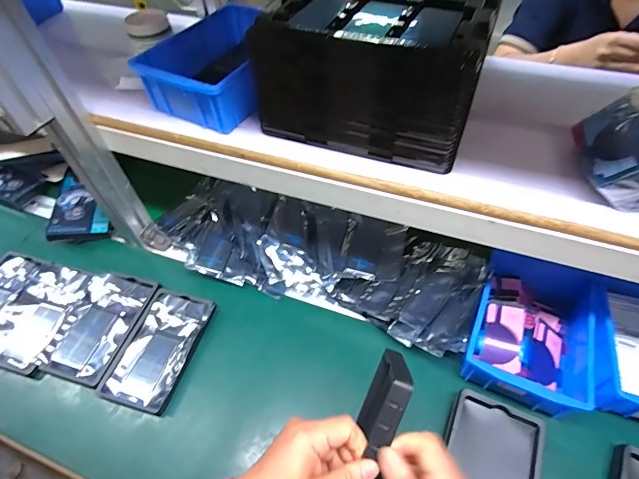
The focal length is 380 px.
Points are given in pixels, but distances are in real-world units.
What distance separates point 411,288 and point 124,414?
0.401 m

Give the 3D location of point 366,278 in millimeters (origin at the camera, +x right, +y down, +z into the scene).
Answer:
(68, 56, 555)

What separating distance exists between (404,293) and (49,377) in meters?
0.490

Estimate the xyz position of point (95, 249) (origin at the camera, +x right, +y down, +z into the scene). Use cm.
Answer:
(-38.0, 1.7, 65.4)

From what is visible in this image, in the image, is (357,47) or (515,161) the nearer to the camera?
(357,47)

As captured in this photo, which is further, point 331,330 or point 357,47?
point 331,330

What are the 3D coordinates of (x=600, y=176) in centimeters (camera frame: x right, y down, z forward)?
(25.5, -5.7, 34.3)

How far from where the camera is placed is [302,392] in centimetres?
50.3

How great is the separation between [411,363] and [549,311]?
20.9 cm

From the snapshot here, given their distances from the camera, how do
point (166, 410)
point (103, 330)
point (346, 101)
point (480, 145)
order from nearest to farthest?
point (346, 101) → point (480, 145) → point (166, 410) → point (103, 330)

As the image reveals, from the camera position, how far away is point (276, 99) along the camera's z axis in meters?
0.407

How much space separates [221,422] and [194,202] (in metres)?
0.382

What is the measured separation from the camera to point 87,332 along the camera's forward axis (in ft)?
1.771

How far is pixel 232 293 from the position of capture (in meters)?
0.572

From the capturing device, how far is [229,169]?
0.499 meters

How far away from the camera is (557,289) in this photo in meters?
0.521

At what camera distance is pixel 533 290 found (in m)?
0.540

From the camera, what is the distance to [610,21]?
0.777m

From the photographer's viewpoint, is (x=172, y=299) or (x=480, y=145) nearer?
(x=480, y=145)

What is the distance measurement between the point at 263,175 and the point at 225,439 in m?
0.333

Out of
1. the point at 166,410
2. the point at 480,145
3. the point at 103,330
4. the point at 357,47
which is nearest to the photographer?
the point at 357,47

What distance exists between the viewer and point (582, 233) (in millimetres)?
347

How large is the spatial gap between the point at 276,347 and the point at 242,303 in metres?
0.084
